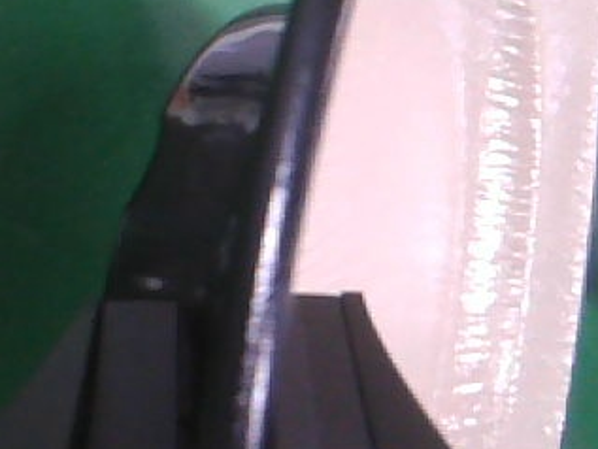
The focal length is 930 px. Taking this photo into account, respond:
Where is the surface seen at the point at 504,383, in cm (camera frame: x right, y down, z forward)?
(5.1, 3.9, 24.4)

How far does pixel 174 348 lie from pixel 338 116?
84 mm

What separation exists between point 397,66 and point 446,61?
23 millimetres

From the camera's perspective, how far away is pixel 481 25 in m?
0.213

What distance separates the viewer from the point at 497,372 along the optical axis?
0.242 meters

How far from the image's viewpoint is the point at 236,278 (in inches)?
3.58

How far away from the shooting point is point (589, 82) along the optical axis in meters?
0.251

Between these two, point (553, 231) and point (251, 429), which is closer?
point (251, 429)

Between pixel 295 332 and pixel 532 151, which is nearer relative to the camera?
pixel 295 332

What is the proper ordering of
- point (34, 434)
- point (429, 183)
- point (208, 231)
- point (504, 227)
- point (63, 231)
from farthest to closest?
point (63, 231) → point (504, 227) → point (429, 183) → point (208, 231) → point (34, 434)

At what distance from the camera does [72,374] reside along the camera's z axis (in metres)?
0.092

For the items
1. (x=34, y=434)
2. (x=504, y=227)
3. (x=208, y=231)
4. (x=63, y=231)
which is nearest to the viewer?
(x=34, y=434)

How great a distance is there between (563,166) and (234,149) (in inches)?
4.43

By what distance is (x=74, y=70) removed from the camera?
0.943 ft

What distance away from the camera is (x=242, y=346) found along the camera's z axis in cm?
8.8

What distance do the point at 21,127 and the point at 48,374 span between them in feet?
0.624

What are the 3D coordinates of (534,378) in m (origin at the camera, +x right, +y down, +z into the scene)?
(0.060, 0.039, 0.250)

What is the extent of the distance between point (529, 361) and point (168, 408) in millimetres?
175

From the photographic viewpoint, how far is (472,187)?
23.0 centimetres

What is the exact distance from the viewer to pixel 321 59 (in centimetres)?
9.7

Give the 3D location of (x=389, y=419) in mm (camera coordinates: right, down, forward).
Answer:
(8, 18, 90)

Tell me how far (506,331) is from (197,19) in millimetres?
161
